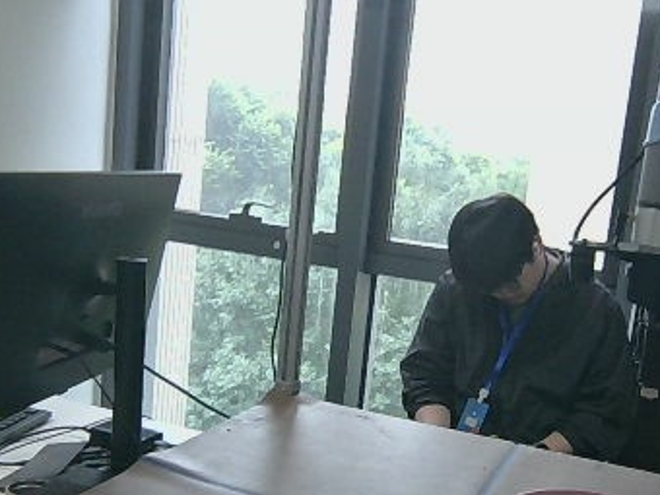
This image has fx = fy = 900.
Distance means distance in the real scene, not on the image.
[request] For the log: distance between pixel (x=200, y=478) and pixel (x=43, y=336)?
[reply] Approx. 0.29 m.
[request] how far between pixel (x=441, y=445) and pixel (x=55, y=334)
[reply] Approx. 0.56 m.
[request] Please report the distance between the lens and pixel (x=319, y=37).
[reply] Approx. 1.38 m.
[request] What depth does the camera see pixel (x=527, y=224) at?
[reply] Approx. 2.05 m.
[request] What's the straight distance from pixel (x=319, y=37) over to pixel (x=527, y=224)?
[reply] Approx. 0.86 m.
